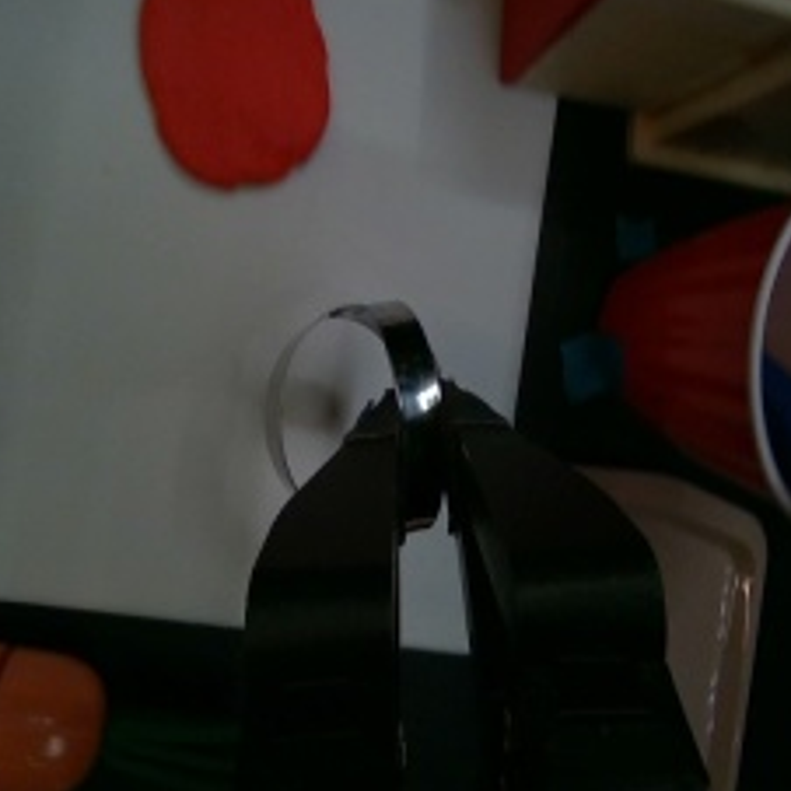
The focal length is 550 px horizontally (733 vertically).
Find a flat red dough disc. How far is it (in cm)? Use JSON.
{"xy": [236, 61], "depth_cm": 21.7}
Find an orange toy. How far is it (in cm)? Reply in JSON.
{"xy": [15, 715], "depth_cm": 19.2}
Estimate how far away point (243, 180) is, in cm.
22.2
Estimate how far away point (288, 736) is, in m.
0.067
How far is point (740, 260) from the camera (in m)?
0.199
